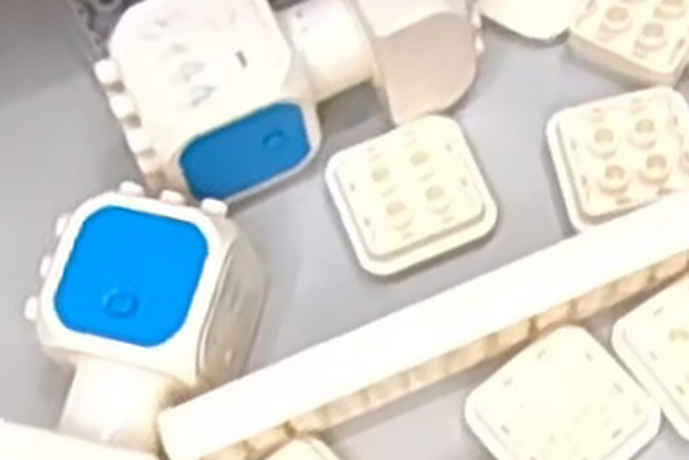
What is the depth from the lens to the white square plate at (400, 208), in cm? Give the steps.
Edge pixels: (340, 225), (481, 169)
Real span parallel to the image plane ≈ 2.9 cm
Span in pixels = sqrt((481 - 340)^2 + (225 - 169)^2) = 152 px
Focal length ≈ 1410 px
Depth = focal length * real span / span in pixels = 1410 * 2.9 / 152 = 26.9 cm
